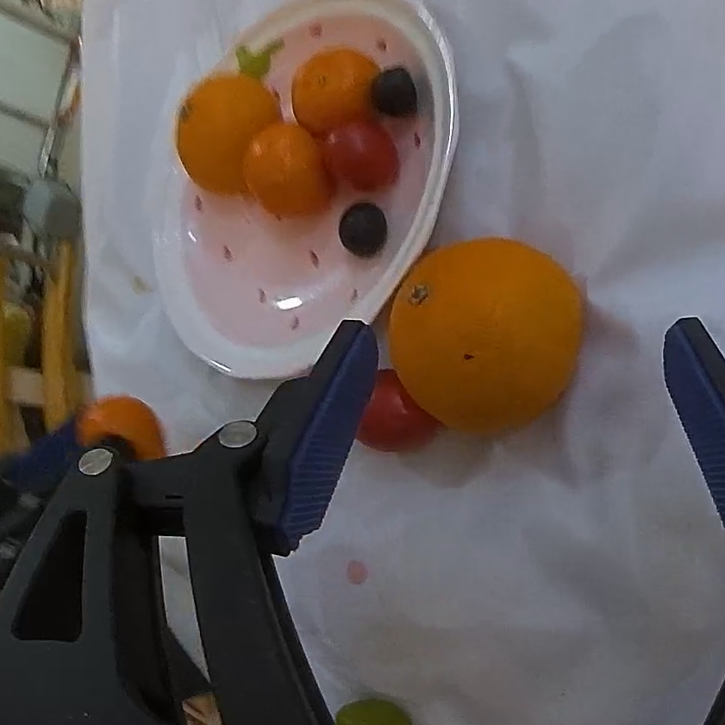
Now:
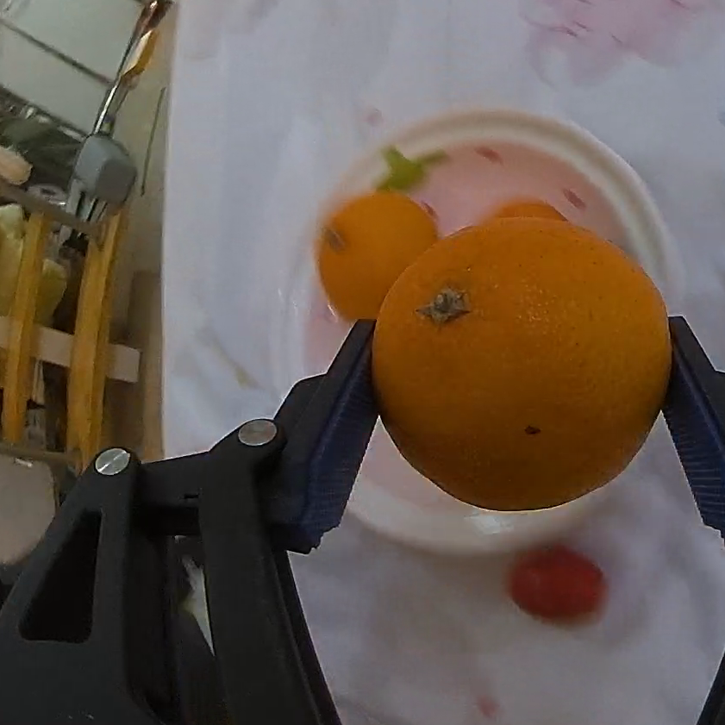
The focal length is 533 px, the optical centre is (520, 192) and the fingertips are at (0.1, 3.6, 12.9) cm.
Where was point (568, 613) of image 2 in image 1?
[414, 444]
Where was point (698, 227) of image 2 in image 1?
[482, 36]
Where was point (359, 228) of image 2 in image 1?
[202, 99]
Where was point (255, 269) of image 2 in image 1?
[146, 186]
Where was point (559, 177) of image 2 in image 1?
[367, 30]
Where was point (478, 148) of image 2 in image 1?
[307, 28]
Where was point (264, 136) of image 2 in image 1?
[152, 79]
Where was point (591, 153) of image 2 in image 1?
[391, 3]
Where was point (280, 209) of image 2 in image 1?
[164, 132]
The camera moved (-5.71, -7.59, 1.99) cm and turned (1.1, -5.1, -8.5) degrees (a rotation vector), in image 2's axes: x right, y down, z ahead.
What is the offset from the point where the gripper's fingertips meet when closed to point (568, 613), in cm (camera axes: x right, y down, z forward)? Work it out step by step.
Same point in image 1: (414, 444)
Lens distortion: too large to triangulate
Depth ≈ 15.0 cm
Right of the camera ≈ 1.8 cm
Down from the camera ≈ 15.5 cm
Offset = (right, down, depth) - fingertips = (1.8, 15.5, 15.0) - (0.1, 3.6, 12.9) = (1.7, 11.9, 2.1) cm
Would closing now pinch that exact spot? no
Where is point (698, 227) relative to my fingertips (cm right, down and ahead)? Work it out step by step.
Same point in image 1: (482, 36)
Lens distortion: small
Without the rotation = (482, 36) rotated by (-1.1, 5.1, 8.5) degrees = (552, 47)
Parallax in y = 47 - 227 = -180 px
Pixels from centre = 47 - 192 = -145 px
Depth = (focal length * move down - pixels from centre * move ahead) / parallax = (533 * (-7.59) - (-145) * 1.99) / (-180) = (-4045.47 - (-288.55)) / (-180) = -3756.92 / (-180) = 20.9 cm
Right of the camera ≈ 7.3 cm
Down from the camera ≈ 1.4 cm
Offset = (right, down, depth) - fingertips = (7.3, 1.4, 20.9) - (0.1, 3.6, 12.9) = (7.2, -2.2, 8.0) cm
Would closing now pinch that exact spot? no
